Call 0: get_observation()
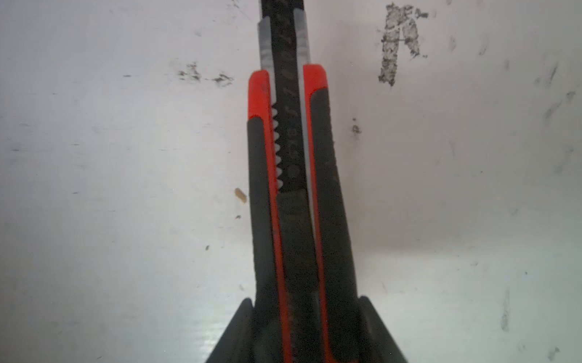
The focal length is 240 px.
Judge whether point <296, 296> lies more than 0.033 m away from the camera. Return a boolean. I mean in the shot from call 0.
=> true
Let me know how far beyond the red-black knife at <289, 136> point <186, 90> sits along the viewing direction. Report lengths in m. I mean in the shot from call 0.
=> 0.062 m
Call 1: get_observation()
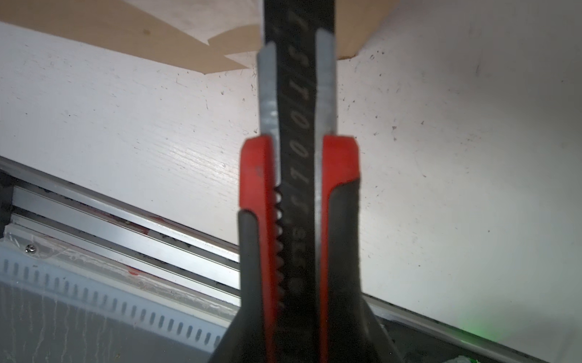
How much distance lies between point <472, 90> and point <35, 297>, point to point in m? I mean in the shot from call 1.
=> 0.497 m
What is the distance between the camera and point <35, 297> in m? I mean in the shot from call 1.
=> 0.300 m
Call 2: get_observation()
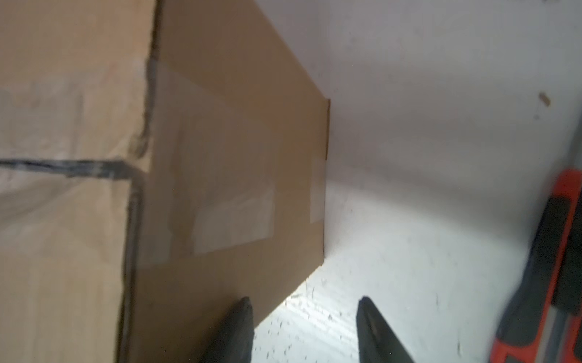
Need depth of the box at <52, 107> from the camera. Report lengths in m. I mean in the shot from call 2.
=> 0.072 m
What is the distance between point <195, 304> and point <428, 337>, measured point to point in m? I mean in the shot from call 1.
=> 0.258 m
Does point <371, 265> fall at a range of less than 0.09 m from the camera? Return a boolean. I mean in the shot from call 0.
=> false
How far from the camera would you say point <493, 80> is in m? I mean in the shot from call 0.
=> 0.133 m
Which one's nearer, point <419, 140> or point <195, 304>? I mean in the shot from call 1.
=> point <419, 140>
